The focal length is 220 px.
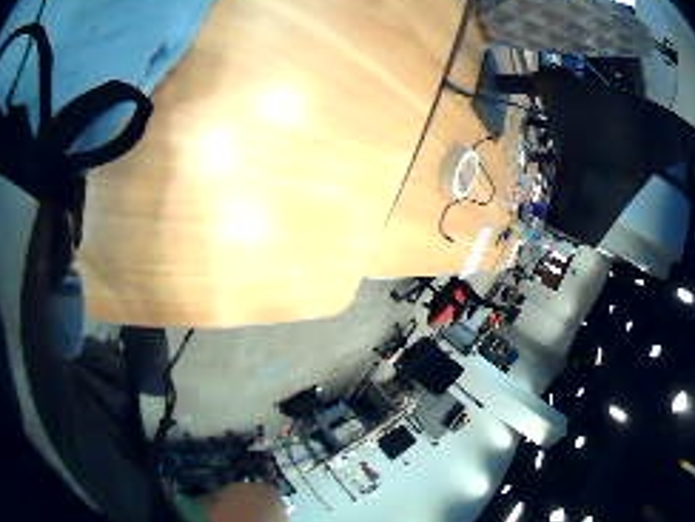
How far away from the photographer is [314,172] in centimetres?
22.4

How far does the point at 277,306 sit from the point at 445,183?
42.0 centimetres

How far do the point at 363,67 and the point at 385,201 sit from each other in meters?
0.181

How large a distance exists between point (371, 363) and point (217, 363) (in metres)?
2.089

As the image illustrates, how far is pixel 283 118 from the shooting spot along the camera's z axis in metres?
0.173

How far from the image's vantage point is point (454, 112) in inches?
14.62

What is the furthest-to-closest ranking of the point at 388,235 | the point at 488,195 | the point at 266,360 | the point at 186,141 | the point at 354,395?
the point at 354,395 > the point at 266,360 > the point at 488,195 > the point at 388,235 > the point at 186,141

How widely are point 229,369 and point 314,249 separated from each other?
66.29 inches

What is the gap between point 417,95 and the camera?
237mm

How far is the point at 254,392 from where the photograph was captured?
1793 millimetres

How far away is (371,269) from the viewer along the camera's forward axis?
48.3 cm

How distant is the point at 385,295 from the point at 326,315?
1818 mm

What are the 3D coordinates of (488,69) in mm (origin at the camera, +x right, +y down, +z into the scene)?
(354, -445, 345)

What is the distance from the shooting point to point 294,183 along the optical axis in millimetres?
218

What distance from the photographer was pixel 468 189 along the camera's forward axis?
485 mm

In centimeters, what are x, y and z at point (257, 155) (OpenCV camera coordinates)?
(-8.5, -9.7, 18.1)

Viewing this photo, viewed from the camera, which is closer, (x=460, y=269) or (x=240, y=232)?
(x=240, y=232)

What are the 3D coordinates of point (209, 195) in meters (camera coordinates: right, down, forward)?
(-0.128, -0.057, 0.175)

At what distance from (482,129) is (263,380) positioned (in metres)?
2.207

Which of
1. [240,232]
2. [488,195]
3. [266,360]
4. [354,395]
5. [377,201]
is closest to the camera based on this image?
[240,232]

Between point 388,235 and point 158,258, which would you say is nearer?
point 158,258

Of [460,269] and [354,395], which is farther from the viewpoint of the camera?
[354,395]

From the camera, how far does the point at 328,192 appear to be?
24.8cm
